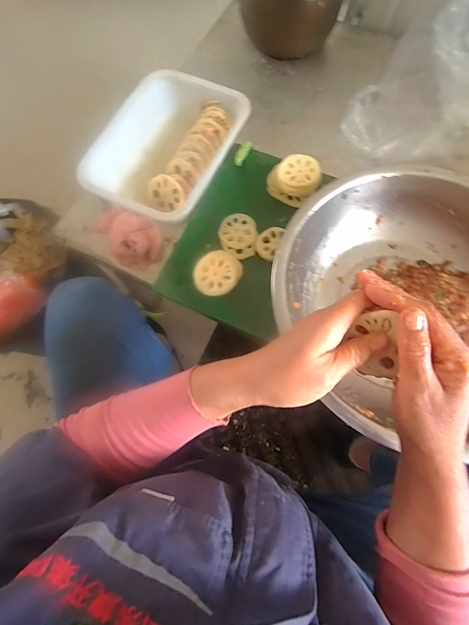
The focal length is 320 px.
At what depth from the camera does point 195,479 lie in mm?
304

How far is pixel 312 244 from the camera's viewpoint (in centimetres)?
48.3

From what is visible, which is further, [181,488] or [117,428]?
[117,428]

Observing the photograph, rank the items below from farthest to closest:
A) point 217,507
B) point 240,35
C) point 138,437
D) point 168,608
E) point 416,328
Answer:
point 240,35
point 138,437
point 217,507
point 416,328
point 168,608

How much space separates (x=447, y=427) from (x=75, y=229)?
0.599 meters

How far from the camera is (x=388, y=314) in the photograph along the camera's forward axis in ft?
0.880

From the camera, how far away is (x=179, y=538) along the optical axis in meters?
0.224

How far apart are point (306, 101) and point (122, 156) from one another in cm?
37.5

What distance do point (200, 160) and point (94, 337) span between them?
33.2cm

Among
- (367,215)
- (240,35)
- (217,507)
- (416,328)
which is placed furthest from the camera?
(240,35)

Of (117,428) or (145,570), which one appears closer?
(145,570)

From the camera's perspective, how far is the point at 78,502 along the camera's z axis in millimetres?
239

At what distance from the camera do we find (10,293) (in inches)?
23.63

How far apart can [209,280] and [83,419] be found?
0.809 ft

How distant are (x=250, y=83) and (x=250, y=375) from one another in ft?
2.323

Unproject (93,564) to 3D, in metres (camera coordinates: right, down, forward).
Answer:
(-0.078, 0.139, 0.192)

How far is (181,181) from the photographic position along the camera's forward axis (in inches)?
20.25

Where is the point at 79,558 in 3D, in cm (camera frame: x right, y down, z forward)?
(-8.5, 13.4, 19.0)

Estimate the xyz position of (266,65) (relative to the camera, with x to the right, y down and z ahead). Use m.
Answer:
(0.070, -0.537, 0.655)

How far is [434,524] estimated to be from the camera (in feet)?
0.908

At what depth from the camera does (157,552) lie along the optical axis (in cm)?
21.4

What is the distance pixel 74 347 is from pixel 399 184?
529 millimetres
